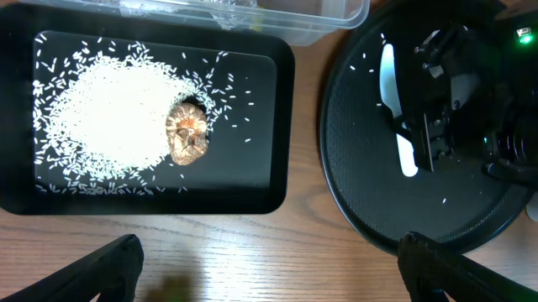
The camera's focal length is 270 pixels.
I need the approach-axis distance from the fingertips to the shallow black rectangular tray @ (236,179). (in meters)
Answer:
0.205 meters
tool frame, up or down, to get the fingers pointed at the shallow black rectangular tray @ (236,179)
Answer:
Down
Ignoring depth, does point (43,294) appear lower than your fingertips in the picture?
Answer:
Yes
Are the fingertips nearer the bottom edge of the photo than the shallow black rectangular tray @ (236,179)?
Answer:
Yes
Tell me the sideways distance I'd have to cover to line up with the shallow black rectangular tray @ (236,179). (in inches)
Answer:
Left 1.6 inches
